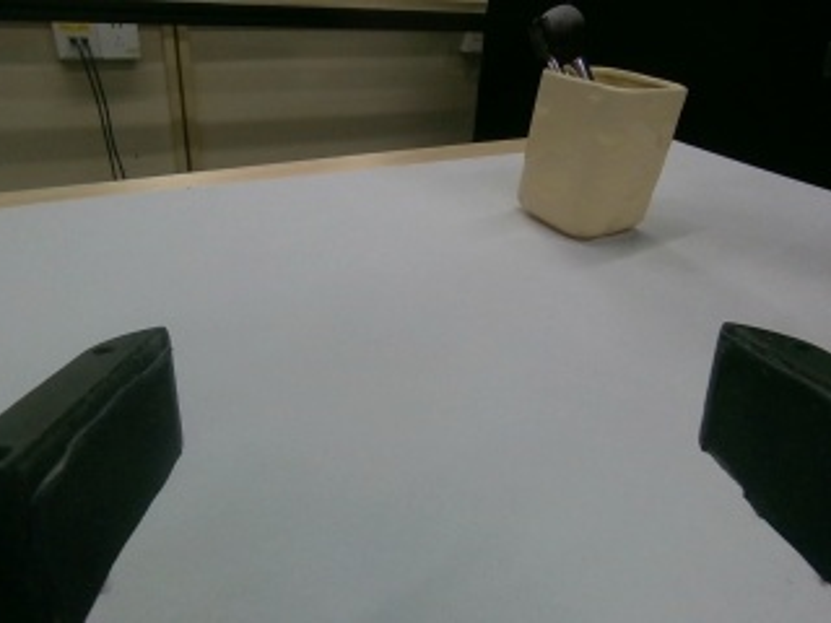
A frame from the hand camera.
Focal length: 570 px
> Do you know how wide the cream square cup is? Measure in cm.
Around 9.4 cm across.
